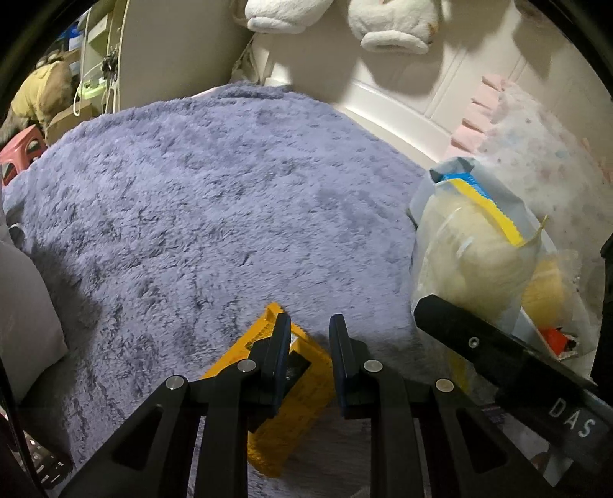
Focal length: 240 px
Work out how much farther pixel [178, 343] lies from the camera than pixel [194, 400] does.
Just about 7 cm.
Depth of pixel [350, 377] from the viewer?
It's about 7 cm away.
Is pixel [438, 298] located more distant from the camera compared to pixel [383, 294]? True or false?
False.
